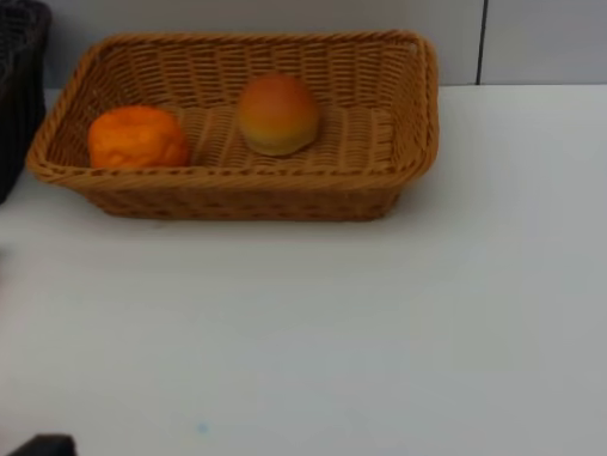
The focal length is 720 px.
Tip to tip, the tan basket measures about 29 cm.
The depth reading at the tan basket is 51 cm.
